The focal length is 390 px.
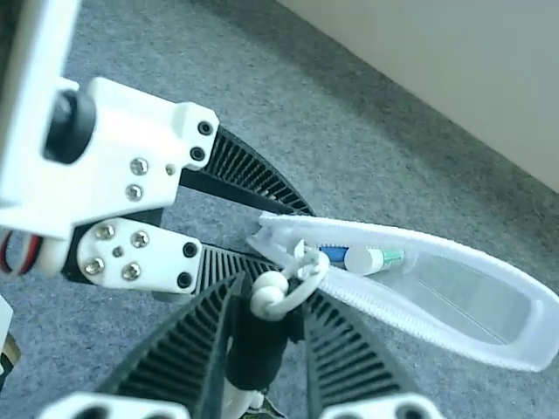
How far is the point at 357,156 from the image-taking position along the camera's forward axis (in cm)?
43.0

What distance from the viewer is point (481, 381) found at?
300 mm

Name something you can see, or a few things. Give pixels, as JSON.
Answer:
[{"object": "single translucent pouch", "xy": [454, 301]}]

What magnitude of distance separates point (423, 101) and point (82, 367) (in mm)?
479

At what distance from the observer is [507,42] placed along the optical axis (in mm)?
427

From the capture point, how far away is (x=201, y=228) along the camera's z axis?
331mm

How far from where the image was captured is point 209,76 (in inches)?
18.22

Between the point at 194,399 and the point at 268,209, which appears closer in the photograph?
the point at 194,399

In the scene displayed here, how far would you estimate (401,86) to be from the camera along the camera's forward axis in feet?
1.759

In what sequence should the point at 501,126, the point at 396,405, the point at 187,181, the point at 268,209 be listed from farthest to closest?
the point at 501,126
the point at 268,209
the point at 187,181
the point at 396,405

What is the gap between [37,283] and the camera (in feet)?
0.903

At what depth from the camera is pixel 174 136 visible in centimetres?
13.8

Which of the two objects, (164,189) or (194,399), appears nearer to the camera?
(194,399)

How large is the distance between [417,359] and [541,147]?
0.310m

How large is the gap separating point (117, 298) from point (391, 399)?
0.825ft

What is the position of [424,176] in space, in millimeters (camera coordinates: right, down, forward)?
(147, -37, 433)

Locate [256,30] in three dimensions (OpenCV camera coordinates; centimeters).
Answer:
(-4.7, -25.0, 54.9)

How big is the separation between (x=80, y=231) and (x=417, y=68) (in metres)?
0.492
